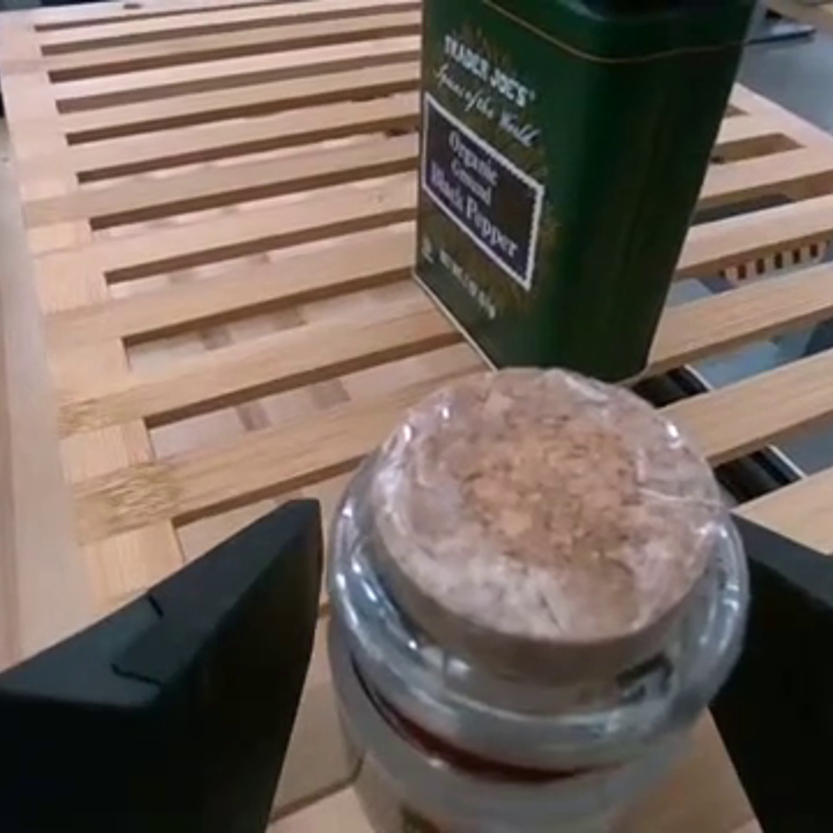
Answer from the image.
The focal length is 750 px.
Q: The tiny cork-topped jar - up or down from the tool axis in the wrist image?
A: up
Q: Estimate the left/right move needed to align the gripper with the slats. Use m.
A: 0.073 m to the right
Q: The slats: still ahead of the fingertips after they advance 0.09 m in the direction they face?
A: no
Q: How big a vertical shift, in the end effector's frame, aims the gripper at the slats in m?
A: 0.006 m up
